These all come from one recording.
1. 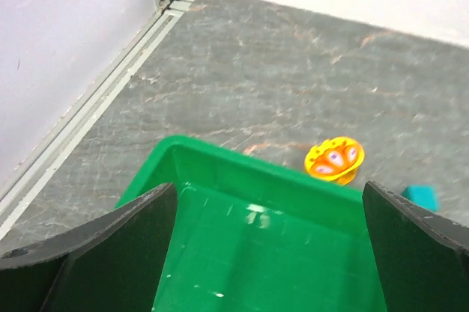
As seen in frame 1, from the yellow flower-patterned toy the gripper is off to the left.
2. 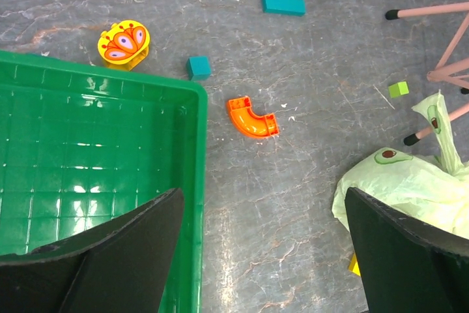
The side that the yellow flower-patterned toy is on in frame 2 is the left.
